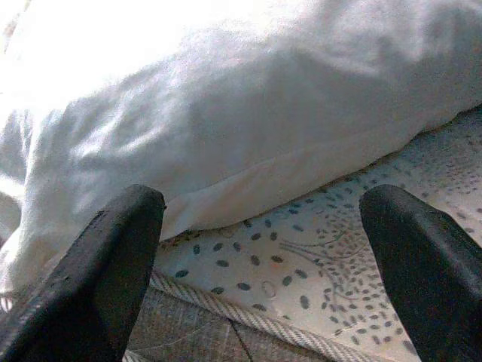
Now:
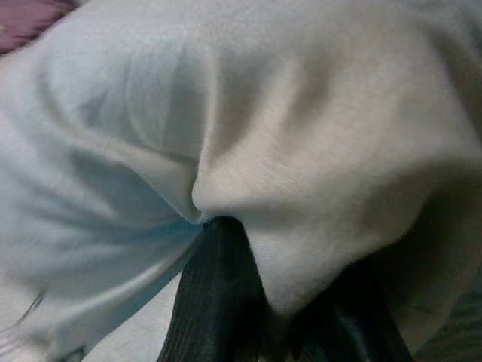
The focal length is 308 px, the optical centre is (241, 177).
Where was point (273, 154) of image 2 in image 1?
out of view
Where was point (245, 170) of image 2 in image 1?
out of view
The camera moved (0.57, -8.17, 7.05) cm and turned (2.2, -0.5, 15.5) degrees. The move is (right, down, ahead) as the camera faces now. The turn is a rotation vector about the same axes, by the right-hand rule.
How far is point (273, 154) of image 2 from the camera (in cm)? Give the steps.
In image 1: out of view, so can't triangulate
Depth by eye ≈ 5.8 cm
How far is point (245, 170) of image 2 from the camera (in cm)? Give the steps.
In image 1: out of view, so can't triangulate
Depth by eye ≈ 6.0 cm
